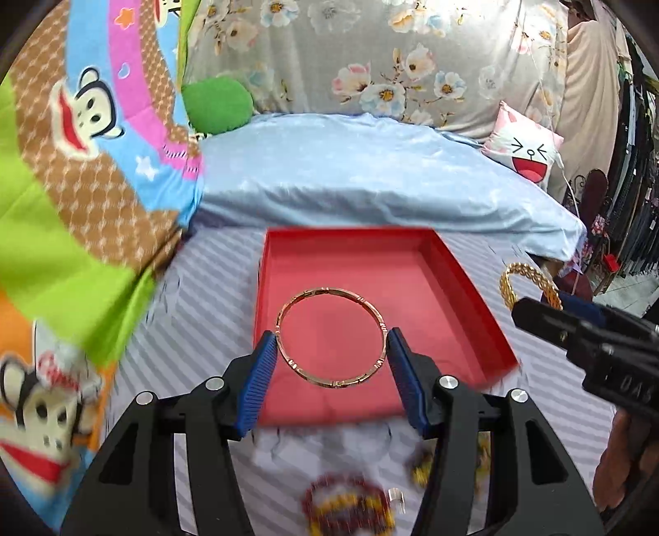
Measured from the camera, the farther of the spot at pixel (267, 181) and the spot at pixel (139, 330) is the spot at pixel (267, 181).
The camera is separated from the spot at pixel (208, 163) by 21.4 inches.
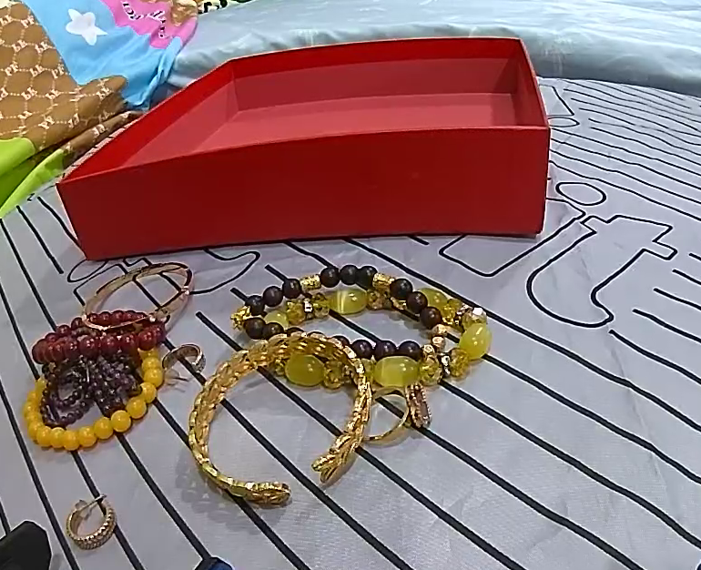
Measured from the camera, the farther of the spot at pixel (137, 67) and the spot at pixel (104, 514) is the spot at pixel (137, 67).
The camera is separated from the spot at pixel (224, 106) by 17.7 inches.
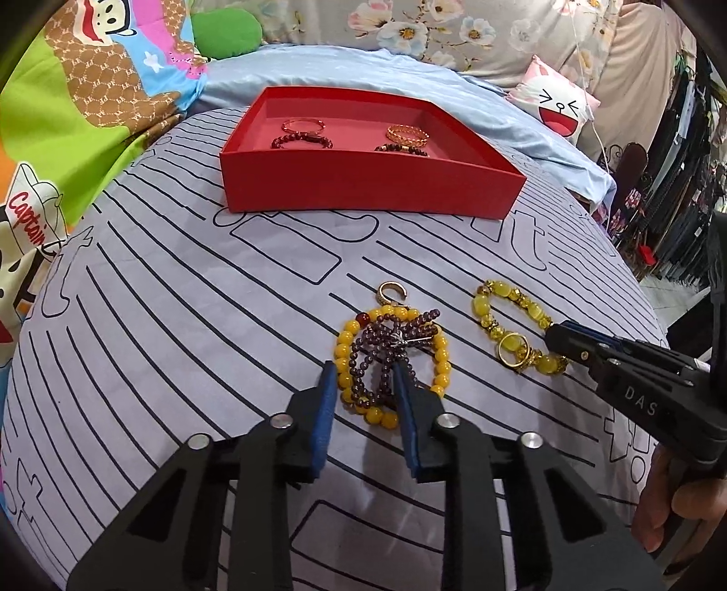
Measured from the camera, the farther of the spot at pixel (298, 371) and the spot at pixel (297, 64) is the spot at pixel (297, 64).
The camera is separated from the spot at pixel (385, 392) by 4.9 inches.
